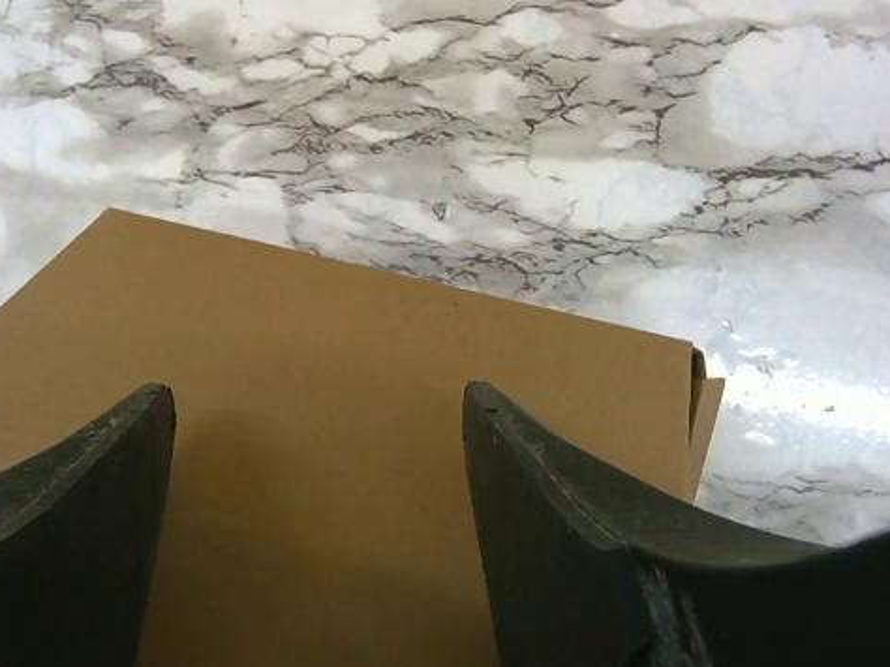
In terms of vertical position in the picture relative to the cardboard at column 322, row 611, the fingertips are further up.
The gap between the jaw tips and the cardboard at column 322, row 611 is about 40 millimetres.
